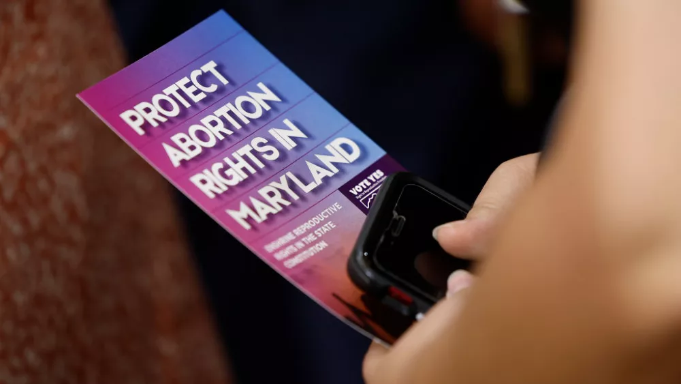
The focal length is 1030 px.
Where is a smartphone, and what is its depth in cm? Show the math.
Pixel: (406, 245)
Edges: (394, 309), (417, 176)
Span in pixels = sqrt((417 - 394)^2 + (309 - 176)^2) = 135 px
Physical span: about 7.2 cm
Distance = focal length * physical span / span in pixels = 1030 * 7.2 / 135 = 54.9 cm
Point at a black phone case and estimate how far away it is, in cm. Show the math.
Pixel: (370, 240)
Edges: (381, 300), (402, 172)
Span in pixels = sqrt((402 - 381)^2 + (300 - 172)^2) = 130 px
Physical span: about 6.8 cm
Distance = focal length * physical span / span in pixels = 1030 * 6.8 / 130 = 53.9 cm
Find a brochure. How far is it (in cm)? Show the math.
Pixel: (255, 156)
Edges: (152, 52), (410, 320)
Span in pixels = sqrt((410 - 152)^2 + (320 - 52)^2) = 372 px
Physical span: about 20.1 cm
Distance = focal length * physical span / span in pixels = 1030 * 20.1 / 372 = 55.7 cm
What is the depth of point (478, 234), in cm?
53.9
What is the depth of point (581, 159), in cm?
37.6
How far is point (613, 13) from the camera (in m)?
0.38
